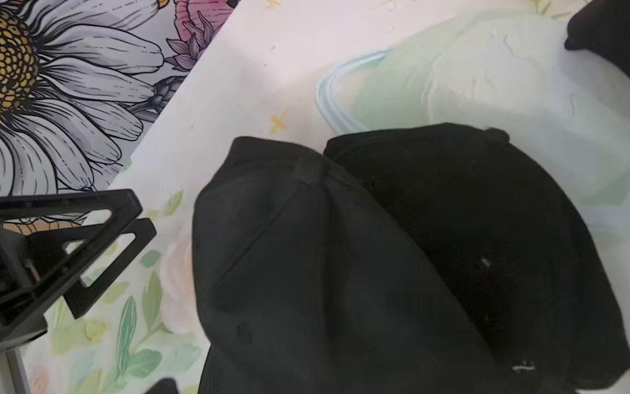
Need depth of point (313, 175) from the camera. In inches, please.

7 in

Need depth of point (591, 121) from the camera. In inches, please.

8 in

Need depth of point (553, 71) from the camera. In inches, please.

9 in

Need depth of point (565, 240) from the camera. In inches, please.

7 in

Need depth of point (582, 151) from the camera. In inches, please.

8 in

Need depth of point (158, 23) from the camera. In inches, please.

17 in

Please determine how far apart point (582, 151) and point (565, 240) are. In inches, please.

3 in

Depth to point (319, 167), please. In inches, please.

7 in

